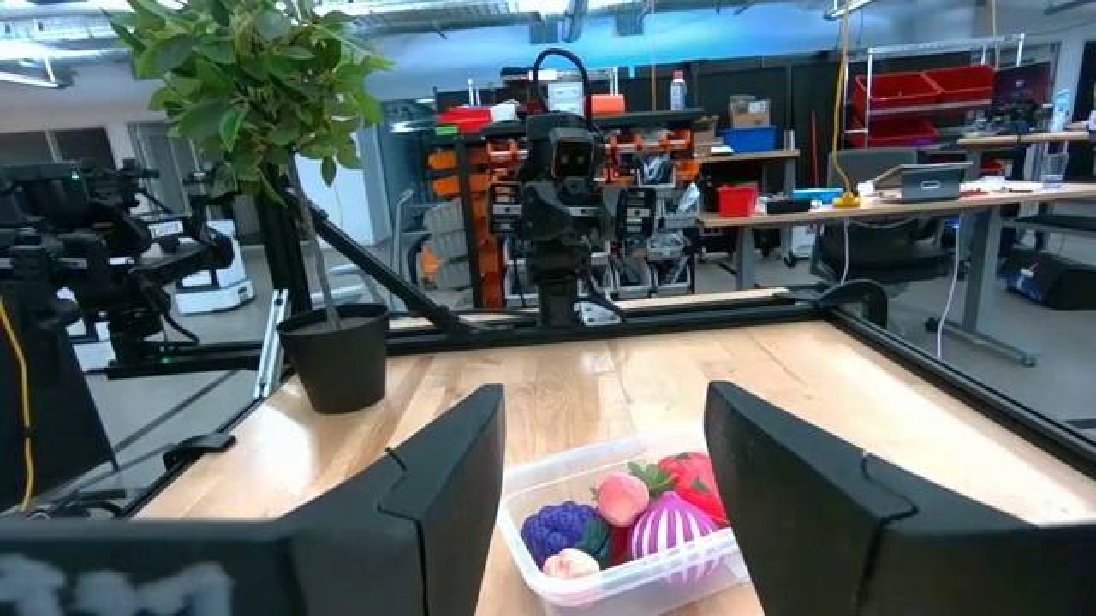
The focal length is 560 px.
Is the produce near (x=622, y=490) less than 6 centimetres wide? Answer: Yes
What displacement of the large red strawberry near (x=687, y=464), in camera-frame left/right, up/down and forward/back, would make it coincide with the produce near (x=622, y=490)? (Unit: centimetres) Answer: Left 4.6 centimetres, down 0.6 centimetres, back 3.3 centimetres
